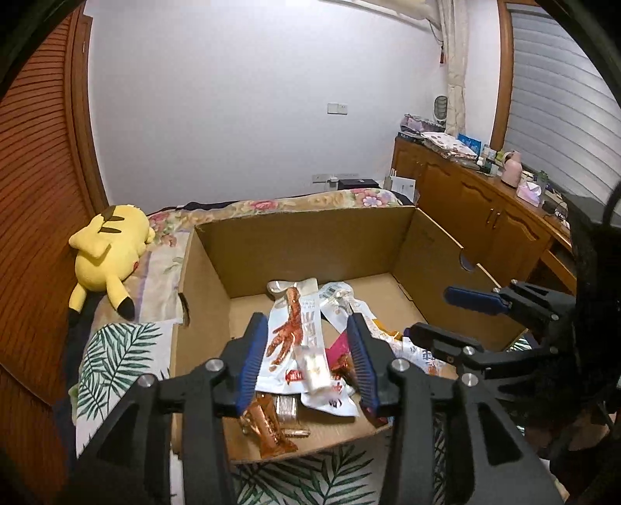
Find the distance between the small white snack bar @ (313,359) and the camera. approx. 22.7 centimetres
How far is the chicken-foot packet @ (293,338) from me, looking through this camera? approx. 25.4 centimetres
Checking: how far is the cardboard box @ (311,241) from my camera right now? approx. 31.0 centimetres
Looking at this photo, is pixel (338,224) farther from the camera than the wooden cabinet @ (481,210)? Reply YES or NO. NO
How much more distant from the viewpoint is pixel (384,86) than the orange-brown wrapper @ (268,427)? approx. 138.3 centimetres
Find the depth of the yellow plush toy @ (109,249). approx. 58.4 centimetres
